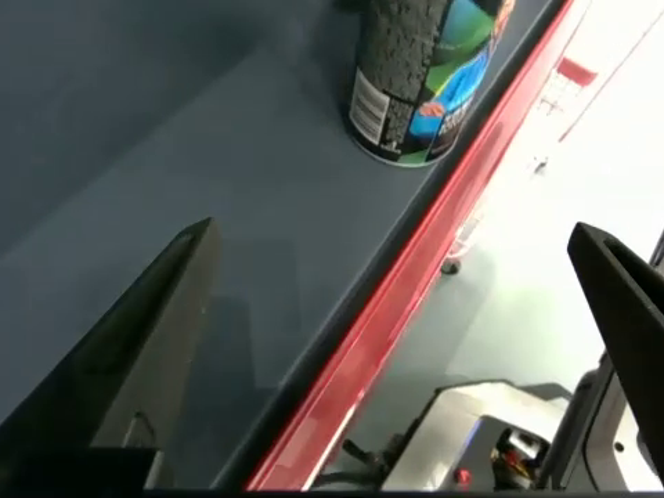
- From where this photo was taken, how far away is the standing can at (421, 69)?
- ~7.7 inches
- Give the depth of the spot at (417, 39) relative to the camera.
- ~7.3 inches
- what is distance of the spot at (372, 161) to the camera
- ~9.8 inches
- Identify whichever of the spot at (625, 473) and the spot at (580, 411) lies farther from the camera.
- The spot at (580, 411)
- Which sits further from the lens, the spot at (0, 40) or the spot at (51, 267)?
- The spot at (0, 40)
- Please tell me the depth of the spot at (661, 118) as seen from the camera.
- ~64.4 inches
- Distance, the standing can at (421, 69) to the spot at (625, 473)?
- ~13.6 inches
